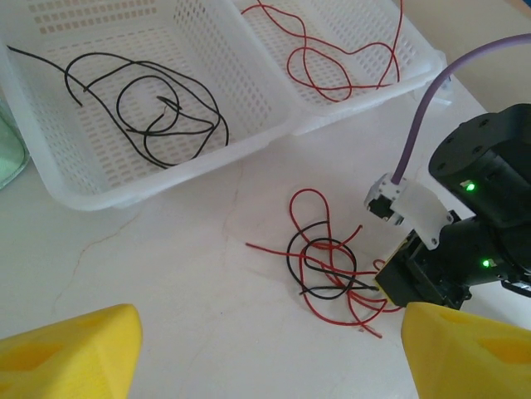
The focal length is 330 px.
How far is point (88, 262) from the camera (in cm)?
35.0
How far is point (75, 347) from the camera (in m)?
0.068
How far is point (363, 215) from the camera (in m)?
0.450
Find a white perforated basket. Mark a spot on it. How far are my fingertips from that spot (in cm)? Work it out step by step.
Where the fingertips would meet: at (271, 320), depth ≈ 9.4 cm
White perforated basket: at (89, 166), depth ≈ 37.5 cm
Forward = object depth - fingertip depth = 37.5 - 9.4 = 28.1 cm
Right of the fingertips ≈ -20.6 cm
Down from the fingertips ≈ -7.2 cm
Total distance = √(forward² + right² + down²) = √(28.1² + (-20.6)² + (-7.2)²) = 35.6 cm
